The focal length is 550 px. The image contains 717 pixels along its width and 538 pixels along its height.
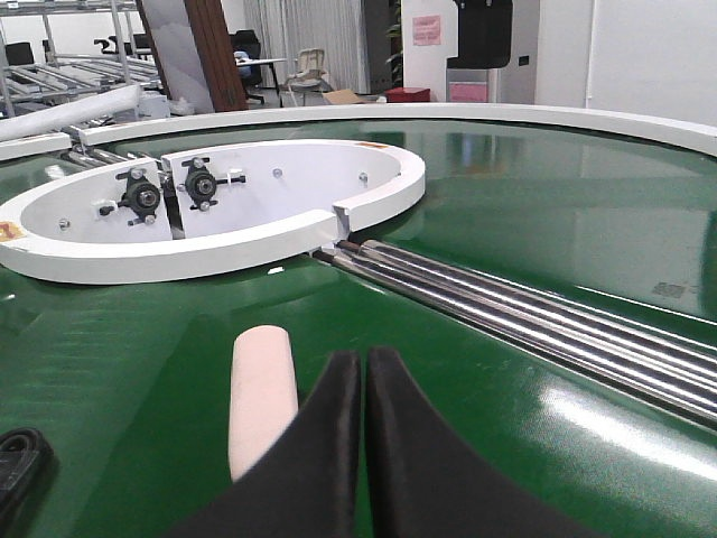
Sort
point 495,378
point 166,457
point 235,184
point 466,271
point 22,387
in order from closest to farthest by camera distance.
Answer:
point 166,457, point 495,378, point 22,387, point 466,271, point 235,184

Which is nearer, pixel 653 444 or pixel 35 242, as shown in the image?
pixel 653 444

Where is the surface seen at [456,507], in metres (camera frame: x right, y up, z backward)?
(0.011, -0.028, -0.062)

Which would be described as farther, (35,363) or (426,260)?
(426,260)

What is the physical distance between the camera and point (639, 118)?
3.697ft

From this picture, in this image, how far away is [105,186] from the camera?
973 mm

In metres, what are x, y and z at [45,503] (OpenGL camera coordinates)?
(-0.186, -0.151, -0.331)

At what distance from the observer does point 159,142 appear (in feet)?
4.754

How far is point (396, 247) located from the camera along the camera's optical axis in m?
0.678

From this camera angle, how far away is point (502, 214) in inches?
29.62

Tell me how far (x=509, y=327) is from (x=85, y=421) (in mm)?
338

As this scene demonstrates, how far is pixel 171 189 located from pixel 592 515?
948 mm

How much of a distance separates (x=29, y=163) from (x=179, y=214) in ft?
1.532

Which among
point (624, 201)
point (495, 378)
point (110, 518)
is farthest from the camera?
point (624, 201)

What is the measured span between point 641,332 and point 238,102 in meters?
1.805

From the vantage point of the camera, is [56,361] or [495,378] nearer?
[495,378]

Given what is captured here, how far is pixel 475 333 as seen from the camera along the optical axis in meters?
0.472

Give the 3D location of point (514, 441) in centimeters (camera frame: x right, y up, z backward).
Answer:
(9.8, -12.0, -35.0)

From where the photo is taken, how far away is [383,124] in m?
1.486

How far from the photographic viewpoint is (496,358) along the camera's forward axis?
17.11 inches

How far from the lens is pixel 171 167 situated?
1.060 meters

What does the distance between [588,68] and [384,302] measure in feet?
10.018

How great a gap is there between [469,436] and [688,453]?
0.412 feet
